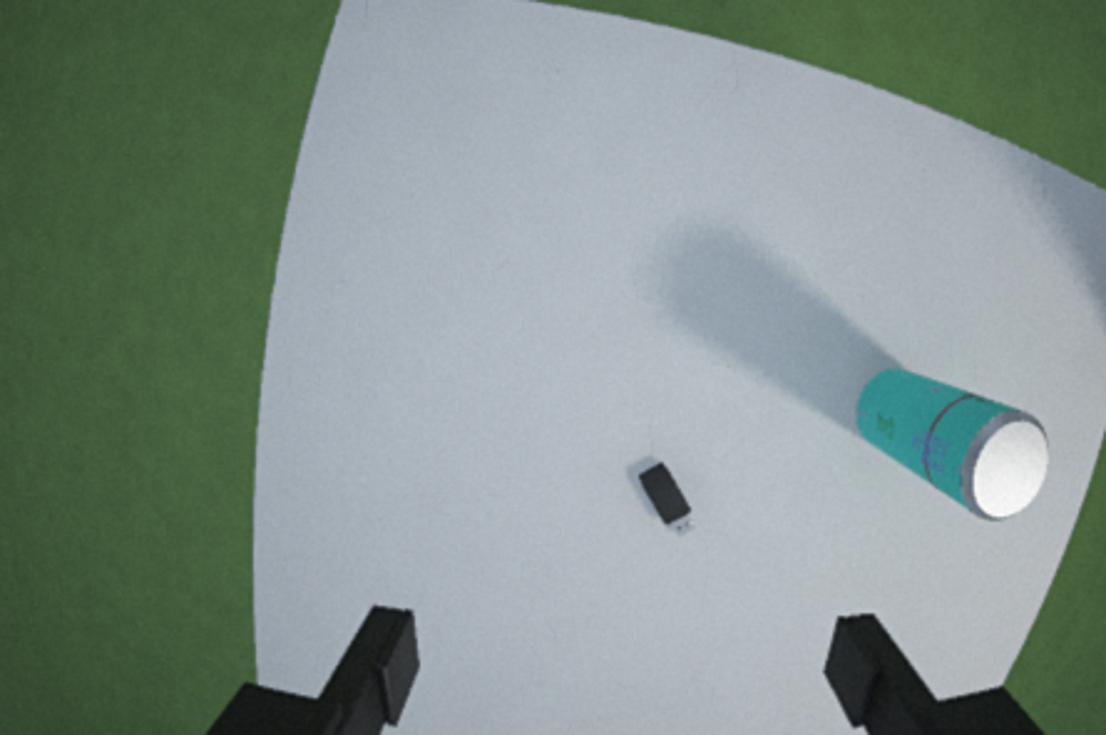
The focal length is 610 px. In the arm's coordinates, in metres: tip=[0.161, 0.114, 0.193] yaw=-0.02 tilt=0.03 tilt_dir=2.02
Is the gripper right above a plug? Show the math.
Plug: at (667, 497)
Where the gripper would land: (610, 398)
Error right in the picture ≈ 0.036 m
Error up in the picture ≈ -0.058 m
Picture right, in the arm's axes = (cos(yaw), sin(yaw)) = (cos(-0.02), sin(-0.02)) = (1.000, -0.020)
Picture up, in the arm's axes = (-sin(yaw), cos(yaw)) = (0.020, 1.000)
Move = error right × picture right + error up × picture up = 0.036 × (1.000, -0.020) + (-0.058) × (0.020, 1.000) = (0.035, -0.059) m
Goal = tip + move = (0.161, 0.114) + (0.035, -0.059) = (0.196, 0.055) m
Length of the move = √(0.035² + (-0.059)²) = 0.069 m
Lined up (within 0.02 m)? 0.069 ≥ 0.02, so no
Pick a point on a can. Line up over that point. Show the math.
Can: at (955, 440)
Where the gripper would land: (610, 398)
Error right in the picture ≈ 0.156 m
Error up in the picture ≈ 0.008 m, after correcting for the viewing angle (in raw pixels, the point is below the landing spot)
Picture right, in the arm's axes = (cos(yaw), sin(yaw)) = (cos(-0.02), sin(-0.02)) = (1.000, -0.020)
Picture up, in the arm's axes = (-sin(yaw), cos(yaw)) = (0.020, 1.000)
Move = error right × picture right + error up × picture up = 0.156 × (1.000, -0.020) + 0.008 × (0.020, 1.000) = (0.156, 0.005) m
Goal = tip + move = (0.161, 0.114) + (0.156, 0.005) = (0.317, 0.119) m
Length of the move = √(0.156² + 0.005²) = 0.156 m
Lined up already (within 0.02 m)? 0.156 ≥ 0.02, so no
